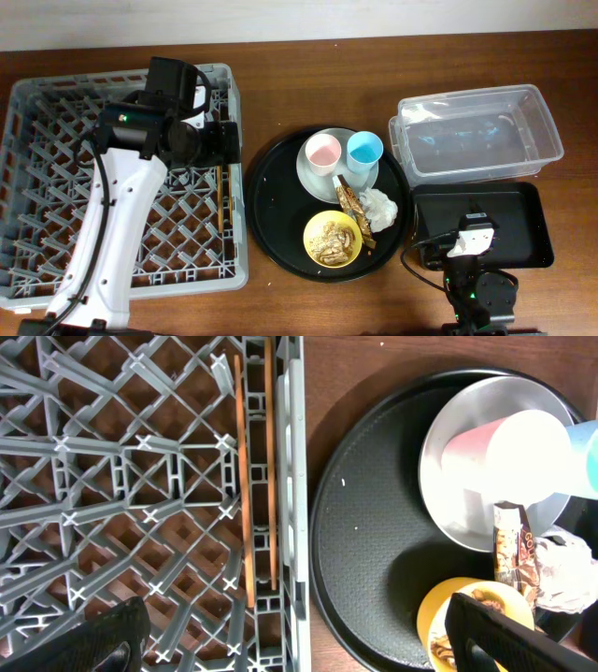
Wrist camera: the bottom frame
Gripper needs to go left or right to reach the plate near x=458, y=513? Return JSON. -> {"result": "right"}
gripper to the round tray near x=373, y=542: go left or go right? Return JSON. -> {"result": "right"}
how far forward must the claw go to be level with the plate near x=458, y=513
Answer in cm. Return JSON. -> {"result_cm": 23.1}
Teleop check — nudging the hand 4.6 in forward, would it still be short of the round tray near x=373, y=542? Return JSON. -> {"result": true}
